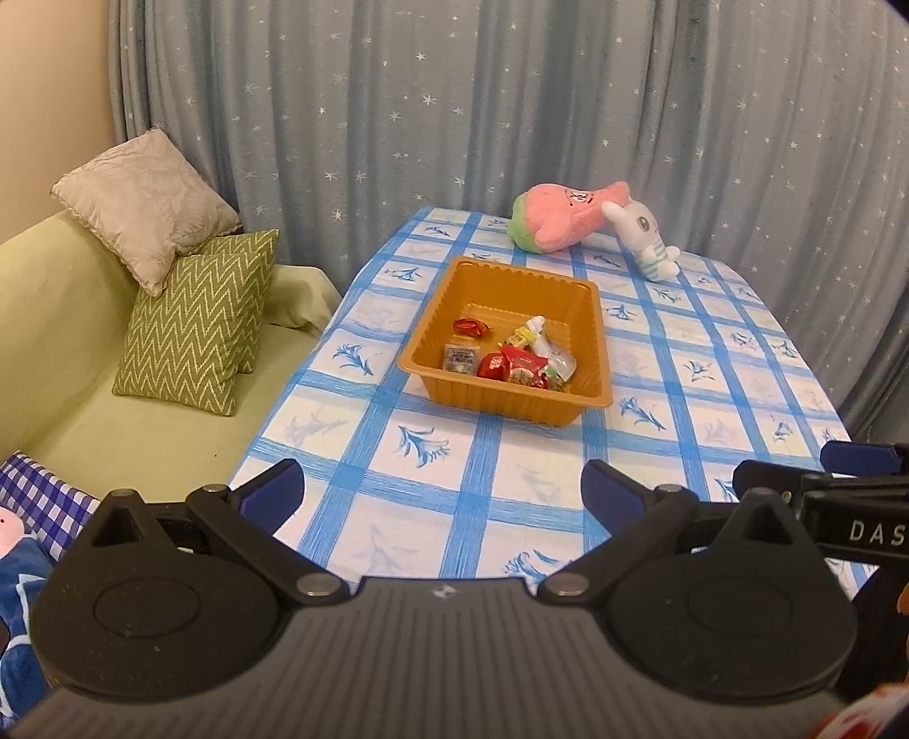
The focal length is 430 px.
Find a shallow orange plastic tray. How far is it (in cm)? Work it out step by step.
Position in the image: (591, 341)
Edge pixels: (418, 323), (608, 360)
Size in the image = sqrt((608 - 418)^2 + (360 - 323)^2) = 194 px
True size: about 21.5 cm
Distance = focal length * true size / size in the image = 430 * 21.5 / 194 = 47.7 cm
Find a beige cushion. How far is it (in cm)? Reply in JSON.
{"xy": [145, 205], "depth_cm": 81.6}
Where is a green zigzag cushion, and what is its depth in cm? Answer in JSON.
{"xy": [199, 324], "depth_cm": 84.0}
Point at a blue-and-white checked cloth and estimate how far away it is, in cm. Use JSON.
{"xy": [711, 353], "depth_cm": 57.3}
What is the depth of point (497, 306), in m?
0.62
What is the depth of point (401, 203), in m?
1.05
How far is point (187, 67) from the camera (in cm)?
84.4
